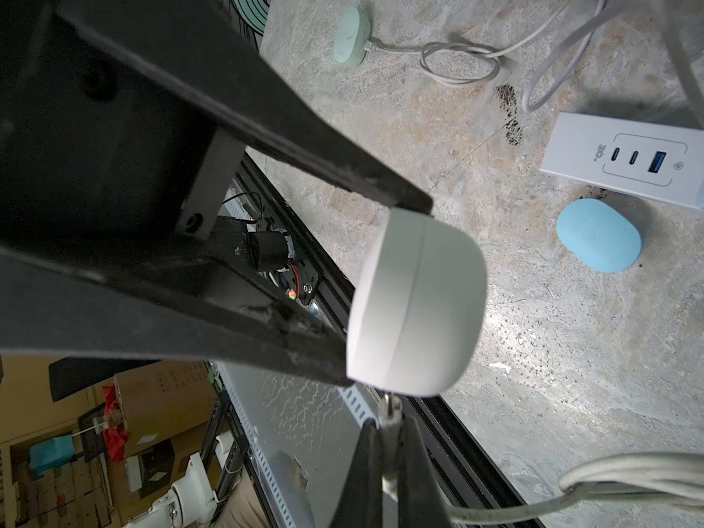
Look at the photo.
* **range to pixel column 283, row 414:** 63.1 cm.
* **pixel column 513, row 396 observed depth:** 29.3 cm.
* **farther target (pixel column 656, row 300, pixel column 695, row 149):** Pixel column 656, row 300.
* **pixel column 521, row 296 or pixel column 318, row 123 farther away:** Pixel column 521, row 296.
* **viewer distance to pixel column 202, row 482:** 93.0 cm.
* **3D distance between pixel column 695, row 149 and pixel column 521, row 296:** 15.5 cm.
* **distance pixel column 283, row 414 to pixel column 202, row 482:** 50.8 cm.
